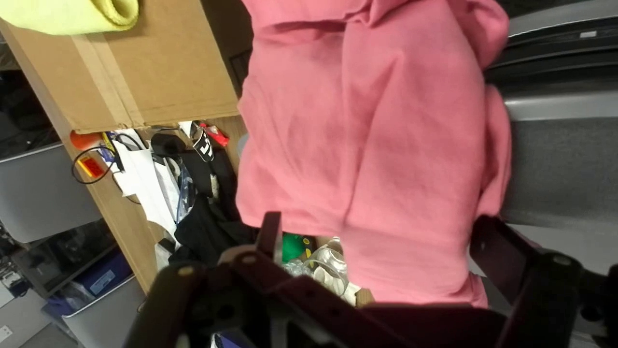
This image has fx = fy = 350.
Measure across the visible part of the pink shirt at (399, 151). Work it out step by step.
Physical span ≈ 12.6 cm
Edges: (245, 147), (511, 154)
Span in pixels = √((511 - 245)² + (154 - 147)²) = 266 px
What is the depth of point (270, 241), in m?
0.128
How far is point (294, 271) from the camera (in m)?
0.805
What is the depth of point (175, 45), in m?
0.311
